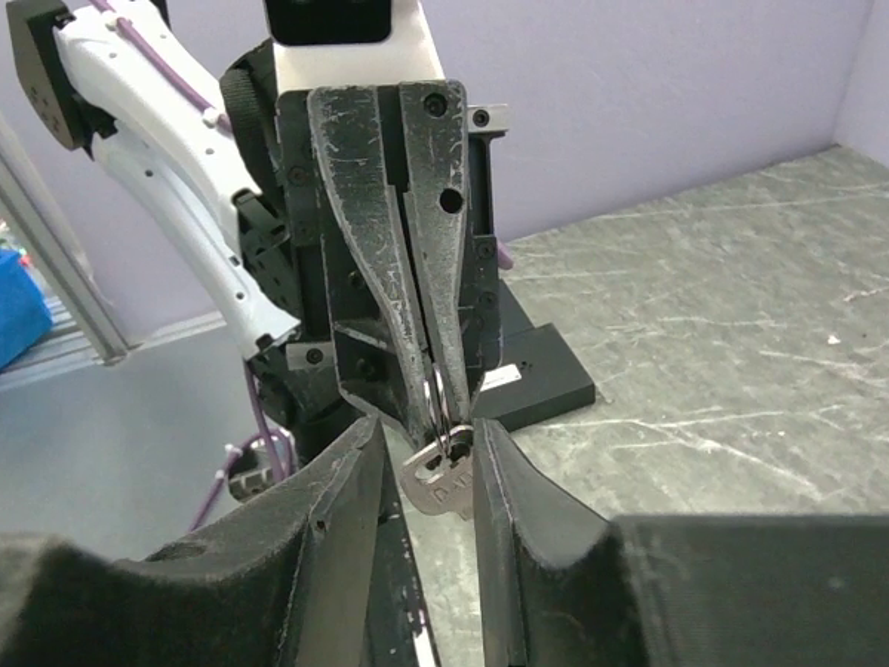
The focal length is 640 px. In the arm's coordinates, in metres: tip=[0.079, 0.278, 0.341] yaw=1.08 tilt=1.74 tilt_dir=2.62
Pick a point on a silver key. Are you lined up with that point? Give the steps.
Silver key: at (437, 479)
Going straight down, the gripper lands at: (436, 460)
Offset right in the image ≈ -0.001 m
Offset up in the image ≈ -0.002 m
Image right, in the arm's axes = (cos(yaw), sin(yaw)) = (cos(1.08), sin(1.08)) = (0.471, 0.882)
Image up, in the arm's axes = (-sin(yaw), cos(yaw)) = (-0.882, 0.471)
Move = offset right * image right + offset up * image up = -0.001 * (0.471, 0.882) + (-0.002) * (-0.882, 0.471) = (0.001, -0.002) m
Goal = tip + move = (0.079, 0.278) + (0.001, -0.002) = (0.080, 0.276) m
Length of the move = sqrt(0.001^2 + (-0.002)^2) = 0.002 m
Lined up (within 0.02 m)? 0.002 < 0.02, so yes
